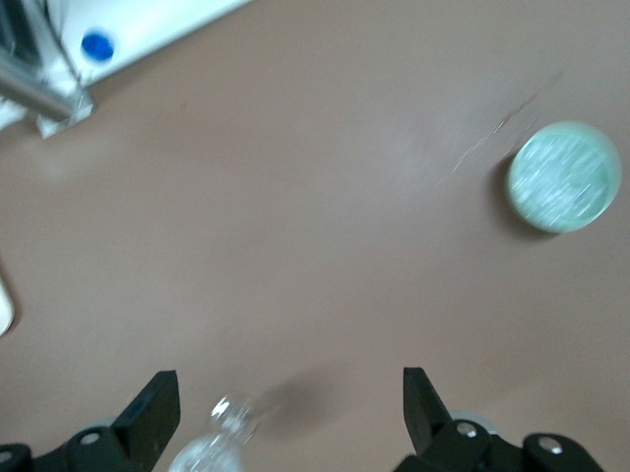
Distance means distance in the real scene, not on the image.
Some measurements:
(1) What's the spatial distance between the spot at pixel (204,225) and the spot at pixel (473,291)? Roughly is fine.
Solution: Around 401 millimeters, point to point.
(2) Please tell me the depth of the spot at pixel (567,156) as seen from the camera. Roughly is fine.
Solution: I'd say 517 millimeters.
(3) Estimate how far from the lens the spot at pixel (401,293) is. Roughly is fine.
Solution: I'd say 548 millimeters.
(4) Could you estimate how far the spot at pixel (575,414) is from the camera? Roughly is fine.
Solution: Estimated at 539 millimeters.
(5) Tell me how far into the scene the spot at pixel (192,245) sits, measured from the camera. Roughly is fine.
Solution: Close to 554 millimeters.
